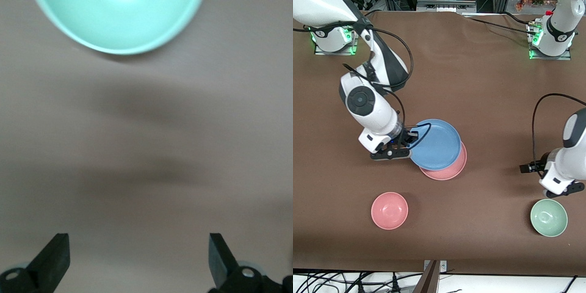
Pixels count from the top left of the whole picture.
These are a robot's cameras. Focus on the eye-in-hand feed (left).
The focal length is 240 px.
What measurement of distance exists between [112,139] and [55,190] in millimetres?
99

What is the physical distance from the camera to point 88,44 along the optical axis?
200 millimetres

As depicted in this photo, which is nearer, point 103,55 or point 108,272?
point 103,55

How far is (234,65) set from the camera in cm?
25.1

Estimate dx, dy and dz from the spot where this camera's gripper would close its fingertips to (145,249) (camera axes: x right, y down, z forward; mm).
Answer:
(4, 81, 166)

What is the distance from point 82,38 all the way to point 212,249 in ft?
0.622

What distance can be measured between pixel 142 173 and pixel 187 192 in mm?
62

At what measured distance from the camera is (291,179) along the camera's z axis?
29.5 cm

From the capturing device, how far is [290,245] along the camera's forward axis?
1.079ft

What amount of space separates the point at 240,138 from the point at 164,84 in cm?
11.0

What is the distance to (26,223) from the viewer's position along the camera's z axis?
0.313 meters

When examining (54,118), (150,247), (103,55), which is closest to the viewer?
(103,55)

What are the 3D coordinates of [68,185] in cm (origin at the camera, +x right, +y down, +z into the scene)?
(-9.6, 4.9, 29.6)

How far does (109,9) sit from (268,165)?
250mm

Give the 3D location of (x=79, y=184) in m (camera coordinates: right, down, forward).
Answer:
(-0.083, 0.047, 0.295)

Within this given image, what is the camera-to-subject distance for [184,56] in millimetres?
248

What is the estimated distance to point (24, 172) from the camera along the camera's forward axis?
0.289 meters

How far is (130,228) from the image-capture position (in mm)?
318

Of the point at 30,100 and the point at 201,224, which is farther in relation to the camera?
the point at 201,224

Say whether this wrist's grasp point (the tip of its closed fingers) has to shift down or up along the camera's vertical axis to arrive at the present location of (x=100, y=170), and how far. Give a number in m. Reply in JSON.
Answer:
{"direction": "up", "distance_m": 0.035}

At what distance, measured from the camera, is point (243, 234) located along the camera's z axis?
1.055 ft

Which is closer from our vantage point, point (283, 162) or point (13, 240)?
point (283, 162)

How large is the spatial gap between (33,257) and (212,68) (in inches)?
13.41

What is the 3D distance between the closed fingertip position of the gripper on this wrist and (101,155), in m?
0.140

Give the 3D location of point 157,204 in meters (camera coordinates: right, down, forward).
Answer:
(0.015, 0.076, 0.306)

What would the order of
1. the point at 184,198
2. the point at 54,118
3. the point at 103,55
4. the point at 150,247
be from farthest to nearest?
the point at 150,247, the point at 184,198, the point at 54,118, the point at 103,55

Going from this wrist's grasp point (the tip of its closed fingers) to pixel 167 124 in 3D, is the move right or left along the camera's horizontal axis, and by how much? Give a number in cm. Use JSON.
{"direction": "right", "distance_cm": 3.0}
